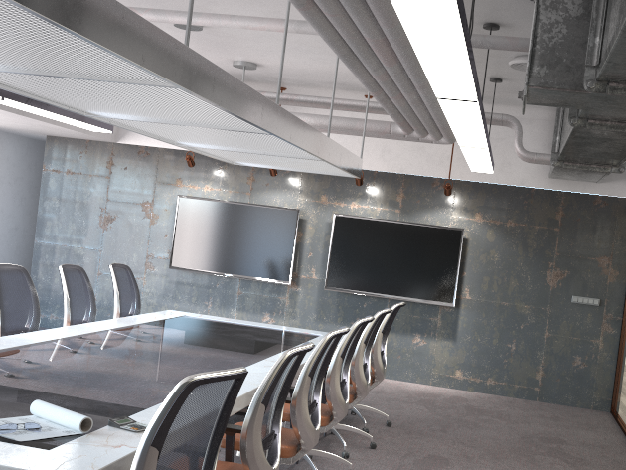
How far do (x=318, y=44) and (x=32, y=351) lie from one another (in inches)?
149

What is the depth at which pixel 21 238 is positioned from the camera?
43.3 feet

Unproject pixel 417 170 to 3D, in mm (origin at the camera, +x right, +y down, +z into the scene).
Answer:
(1289, -792, 10800)

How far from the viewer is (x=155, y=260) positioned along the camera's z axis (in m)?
11.5

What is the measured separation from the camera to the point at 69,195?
11.8 meters

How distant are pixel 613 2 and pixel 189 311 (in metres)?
8.09

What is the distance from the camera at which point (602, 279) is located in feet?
33.7

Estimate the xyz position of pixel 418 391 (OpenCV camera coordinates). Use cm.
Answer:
(124, 182, 1020)

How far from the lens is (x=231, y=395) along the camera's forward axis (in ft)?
11.2

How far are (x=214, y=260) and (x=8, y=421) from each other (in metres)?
7.47

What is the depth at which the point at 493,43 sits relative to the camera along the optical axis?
6085mm

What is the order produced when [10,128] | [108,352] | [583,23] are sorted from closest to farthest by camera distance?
[583,23] < [108,352] < [10,128]

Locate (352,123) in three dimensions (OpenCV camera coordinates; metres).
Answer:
(0.41, -1.15, 9.17)

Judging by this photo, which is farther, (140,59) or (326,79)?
(326,79)

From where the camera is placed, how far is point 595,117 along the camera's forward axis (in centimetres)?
578

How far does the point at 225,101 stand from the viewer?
4.75 metres

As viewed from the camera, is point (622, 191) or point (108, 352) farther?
point (622, 191)

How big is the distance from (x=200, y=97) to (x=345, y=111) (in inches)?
264

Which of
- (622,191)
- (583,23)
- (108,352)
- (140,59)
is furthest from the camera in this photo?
(622,191)

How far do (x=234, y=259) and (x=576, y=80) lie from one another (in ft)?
22.1

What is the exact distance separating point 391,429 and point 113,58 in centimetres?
514

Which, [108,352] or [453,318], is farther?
[453,318]

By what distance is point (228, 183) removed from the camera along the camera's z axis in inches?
446
